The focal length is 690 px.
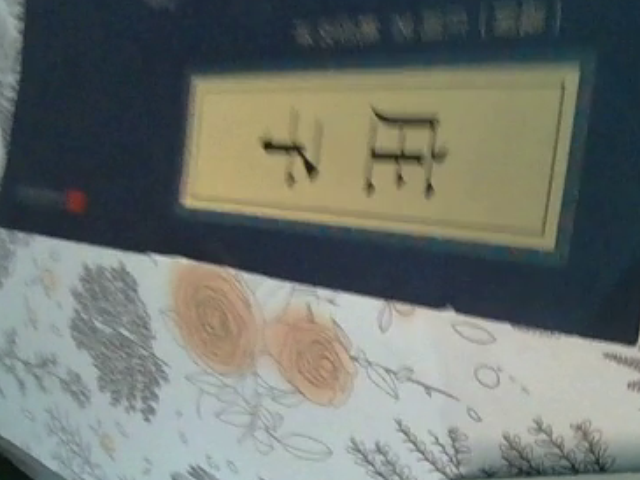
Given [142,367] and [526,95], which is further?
[142,367]

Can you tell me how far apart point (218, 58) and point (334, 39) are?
0.109ft

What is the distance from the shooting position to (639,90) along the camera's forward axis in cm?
10.3

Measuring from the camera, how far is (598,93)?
0.351 ft

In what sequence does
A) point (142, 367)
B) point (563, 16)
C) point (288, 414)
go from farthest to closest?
point (142, 367) → point (288, 414) → point (563, 16)

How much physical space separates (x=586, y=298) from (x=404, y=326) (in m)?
0.072

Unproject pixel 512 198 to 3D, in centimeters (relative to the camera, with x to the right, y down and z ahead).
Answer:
(3.3, -0.7, 11.7)

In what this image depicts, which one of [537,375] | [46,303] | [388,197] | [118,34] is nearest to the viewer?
[388,197]

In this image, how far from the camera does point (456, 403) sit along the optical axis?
0.560 feet

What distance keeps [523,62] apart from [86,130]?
0.124 meters

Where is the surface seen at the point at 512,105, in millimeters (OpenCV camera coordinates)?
(33, -23, 116)

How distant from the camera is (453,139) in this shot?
0.124 metres

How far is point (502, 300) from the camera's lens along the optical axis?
0.117m

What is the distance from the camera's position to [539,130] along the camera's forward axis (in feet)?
0.373

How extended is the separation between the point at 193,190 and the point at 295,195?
0.031m

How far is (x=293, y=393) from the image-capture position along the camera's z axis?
0.680 ft

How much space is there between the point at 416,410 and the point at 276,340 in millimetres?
50

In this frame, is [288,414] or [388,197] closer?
[388,197]

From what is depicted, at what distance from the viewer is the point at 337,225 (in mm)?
139

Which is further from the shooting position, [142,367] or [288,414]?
[142,367]

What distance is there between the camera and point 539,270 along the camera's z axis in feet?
0.371

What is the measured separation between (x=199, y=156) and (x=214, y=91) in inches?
0.61

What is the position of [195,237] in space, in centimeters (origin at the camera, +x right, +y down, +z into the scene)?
(-2.9, 0.0, 16.3)
